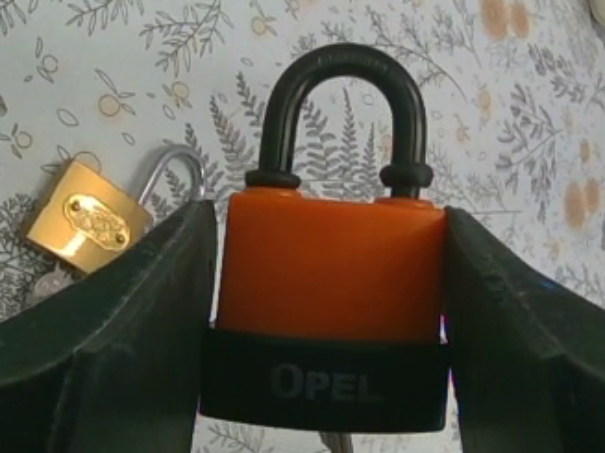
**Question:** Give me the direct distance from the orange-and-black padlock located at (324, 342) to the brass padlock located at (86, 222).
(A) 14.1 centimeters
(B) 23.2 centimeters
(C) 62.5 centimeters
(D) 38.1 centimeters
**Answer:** A

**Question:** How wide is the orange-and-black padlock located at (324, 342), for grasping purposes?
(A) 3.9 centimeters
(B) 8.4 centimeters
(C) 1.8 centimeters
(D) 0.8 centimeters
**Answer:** A

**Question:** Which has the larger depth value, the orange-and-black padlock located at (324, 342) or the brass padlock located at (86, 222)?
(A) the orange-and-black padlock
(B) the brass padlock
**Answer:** B

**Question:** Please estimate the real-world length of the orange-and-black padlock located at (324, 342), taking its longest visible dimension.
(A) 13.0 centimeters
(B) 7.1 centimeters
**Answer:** B

